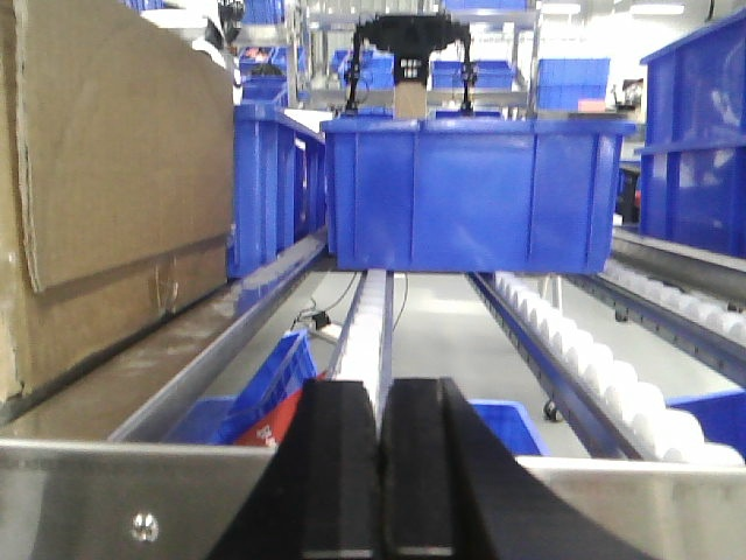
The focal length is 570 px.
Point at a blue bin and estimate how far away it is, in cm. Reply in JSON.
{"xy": [472, 191], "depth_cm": 66.1}
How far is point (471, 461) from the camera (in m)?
0.09
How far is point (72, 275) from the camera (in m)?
0.29
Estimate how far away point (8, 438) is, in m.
0.21
